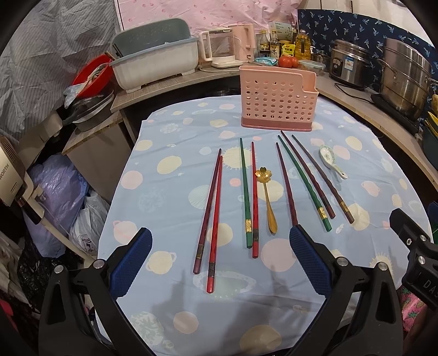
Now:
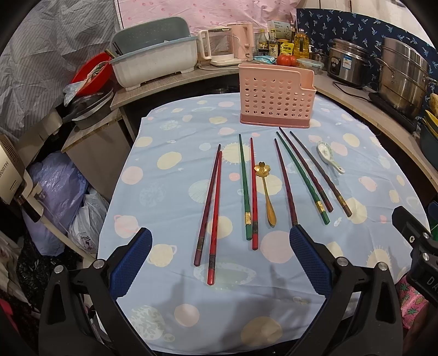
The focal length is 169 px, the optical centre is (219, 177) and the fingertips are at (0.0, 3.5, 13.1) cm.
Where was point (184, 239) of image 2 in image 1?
[184, 247]
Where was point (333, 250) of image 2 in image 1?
[334, 253]
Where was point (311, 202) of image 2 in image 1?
[313, 208]
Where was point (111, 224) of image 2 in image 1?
[110, 230]
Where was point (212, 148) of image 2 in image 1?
[212, 152]
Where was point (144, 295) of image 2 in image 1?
[143, 301]
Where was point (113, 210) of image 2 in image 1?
[112, 215]
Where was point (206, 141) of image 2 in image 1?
[206, 145]
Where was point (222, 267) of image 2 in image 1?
[222, 275]
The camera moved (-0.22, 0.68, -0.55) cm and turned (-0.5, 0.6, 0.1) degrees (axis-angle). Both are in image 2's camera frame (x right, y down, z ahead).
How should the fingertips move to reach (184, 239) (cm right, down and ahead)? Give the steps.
In image 1: (184, 247)
Lens distortion: small
Corrected for the turn = (184, 247) rotated by (0.5, -0.6, -0.1) degrees = (182, 245)
Disparity in y = 245 - 239 = 6 px, too small to triangulate
Depth by eye: about 21.6 cm
Right of the camera: about -4.7 cm
Down from the camera: about 8.4 cm
Offset = (right, down, depth) - fingertips = (-4.7, 8.4, 21.6) - (0.0, 3.5, 13.1) = (-4.7, 4.9, 8.5) cm
Between the fingers? no
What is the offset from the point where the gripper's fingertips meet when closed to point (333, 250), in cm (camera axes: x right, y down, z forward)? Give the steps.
In image 1: (334, 253)
Lens distortion: too large to triangulate
Depth by eye: about 17.6 cm
Right of the camera: about 15.6 cm
Down from the camera: about 9.9 cm
Offset = (right, down, depth) - fingertips = (15.6, 9.9, 17.6) - (0.0, 3.5, 13.1) = (15.6, 6.4, 4.5) cm
Between the fingers? no
